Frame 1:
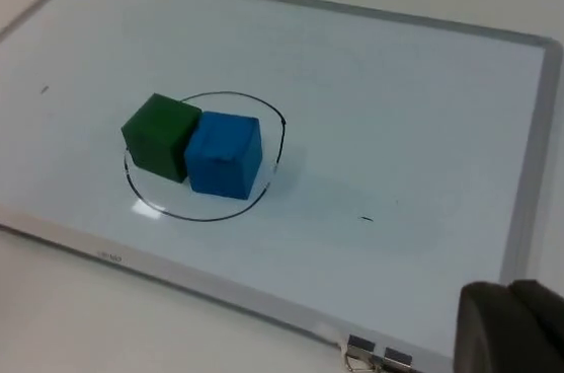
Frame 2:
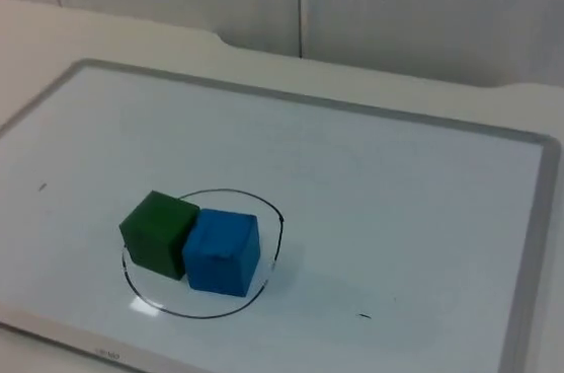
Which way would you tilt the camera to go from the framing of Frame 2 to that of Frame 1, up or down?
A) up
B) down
B)

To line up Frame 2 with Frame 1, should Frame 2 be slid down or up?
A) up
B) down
A)

